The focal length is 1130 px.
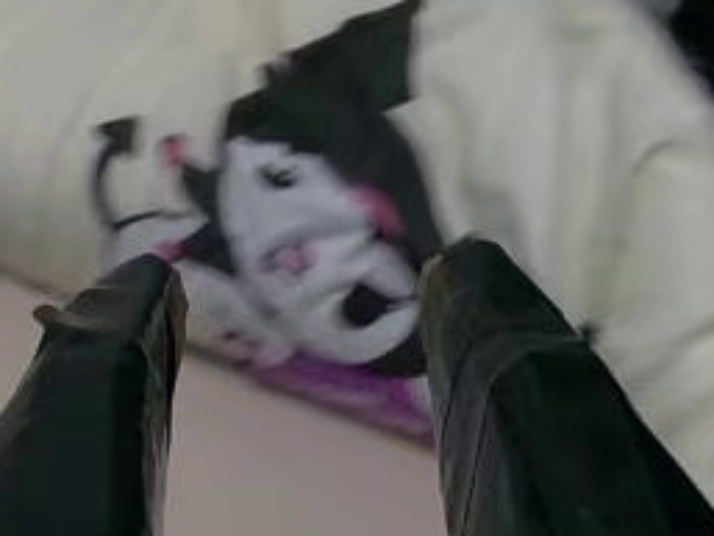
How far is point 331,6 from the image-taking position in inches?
19.12

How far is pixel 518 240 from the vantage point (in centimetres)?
42.8

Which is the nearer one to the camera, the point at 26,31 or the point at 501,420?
the point at 501,420

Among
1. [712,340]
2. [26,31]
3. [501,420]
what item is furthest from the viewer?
[26,31]

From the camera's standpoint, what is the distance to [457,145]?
1.445ft

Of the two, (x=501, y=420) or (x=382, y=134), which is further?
(x=382, y=134)

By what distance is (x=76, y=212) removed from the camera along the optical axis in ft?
1.465

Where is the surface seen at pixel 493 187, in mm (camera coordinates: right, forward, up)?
(49, 434, 31)

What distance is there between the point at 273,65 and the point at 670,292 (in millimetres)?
175

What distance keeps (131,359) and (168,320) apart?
17 mm

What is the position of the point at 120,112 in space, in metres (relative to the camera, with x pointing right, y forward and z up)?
(-0.095, 0.449, 0.063)

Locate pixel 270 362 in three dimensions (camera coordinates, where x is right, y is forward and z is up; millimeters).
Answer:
(-35, 461, -37)

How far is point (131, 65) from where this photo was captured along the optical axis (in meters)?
0.465

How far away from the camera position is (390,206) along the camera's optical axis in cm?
43.5

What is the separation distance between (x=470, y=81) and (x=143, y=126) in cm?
12.9

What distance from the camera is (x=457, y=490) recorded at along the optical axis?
9.4cm

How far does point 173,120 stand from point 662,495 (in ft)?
1.276

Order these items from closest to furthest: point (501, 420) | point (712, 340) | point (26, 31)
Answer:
point (501, 420)
point (712, 340)
point (26, 31)

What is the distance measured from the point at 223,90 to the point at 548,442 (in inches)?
15.45

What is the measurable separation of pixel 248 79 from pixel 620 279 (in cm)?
16.2

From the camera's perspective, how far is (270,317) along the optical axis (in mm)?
442

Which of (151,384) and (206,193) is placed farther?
(206,193)

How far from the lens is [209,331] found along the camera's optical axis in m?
0.460
